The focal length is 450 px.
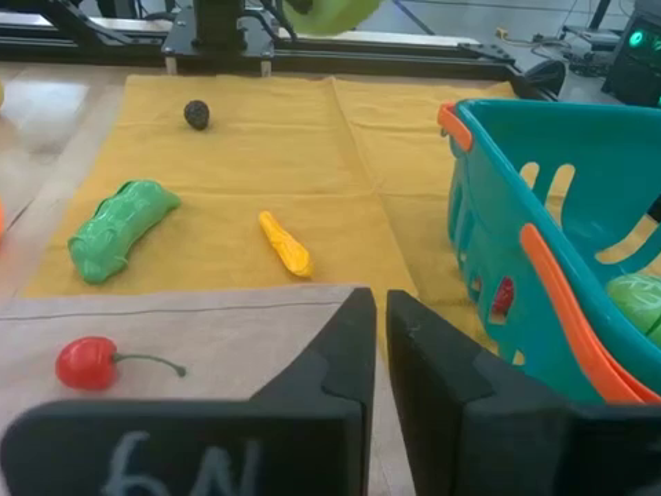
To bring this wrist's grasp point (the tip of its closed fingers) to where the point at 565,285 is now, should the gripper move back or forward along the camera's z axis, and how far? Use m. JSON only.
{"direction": "forward", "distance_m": 0.040}

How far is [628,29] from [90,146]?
3580 millimetres

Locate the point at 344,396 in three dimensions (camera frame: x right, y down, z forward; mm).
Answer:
(2, 20, 61)

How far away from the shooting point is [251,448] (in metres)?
0.035

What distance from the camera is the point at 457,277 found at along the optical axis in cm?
28.4

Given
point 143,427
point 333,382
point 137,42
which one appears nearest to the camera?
point 143,427

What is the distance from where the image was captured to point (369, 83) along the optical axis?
52.8 cm

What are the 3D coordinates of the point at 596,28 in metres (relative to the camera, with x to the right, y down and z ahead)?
(2.147, -1.769, 3.540)

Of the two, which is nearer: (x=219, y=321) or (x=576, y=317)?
(x=576, y=317)

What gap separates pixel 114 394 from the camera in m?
0.207

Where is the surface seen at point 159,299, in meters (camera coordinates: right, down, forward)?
(-0.095, 0.029, 0.251)

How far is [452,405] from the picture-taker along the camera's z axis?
2.53 inches

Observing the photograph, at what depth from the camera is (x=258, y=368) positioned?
22.5 centimetres

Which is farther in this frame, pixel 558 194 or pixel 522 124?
pixel 558 194

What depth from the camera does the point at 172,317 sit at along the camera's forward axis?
24.3 centimetres

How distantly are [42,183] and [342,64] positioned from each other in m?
0.355

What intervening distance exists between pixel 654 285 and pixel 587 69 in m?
3.770

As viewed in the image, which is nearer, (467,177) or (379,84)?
(467,177)

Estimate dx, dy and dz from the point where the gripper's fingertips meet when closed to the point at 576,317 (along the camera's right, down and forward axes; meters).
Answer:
(0.067, 0.005, 0.034)

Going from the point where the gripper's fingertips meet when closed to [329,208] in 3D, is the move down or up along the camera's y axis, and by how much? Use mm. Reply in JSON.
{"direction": "up", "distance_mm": 47}

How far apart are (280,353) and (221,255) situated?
0.083 metres

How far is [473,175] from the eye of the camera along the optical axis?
22.9 cm

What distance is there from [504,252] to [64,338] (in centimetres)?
22.1

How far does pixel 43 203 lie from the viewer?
0.310 meters

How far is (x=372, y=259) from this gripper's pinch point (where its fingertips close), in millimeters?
182

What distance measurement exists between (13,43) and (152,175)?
0.303 metres

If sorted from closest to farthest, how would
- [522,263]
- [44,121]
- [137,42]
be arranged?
[522,263]
[44,121]
[137,42]
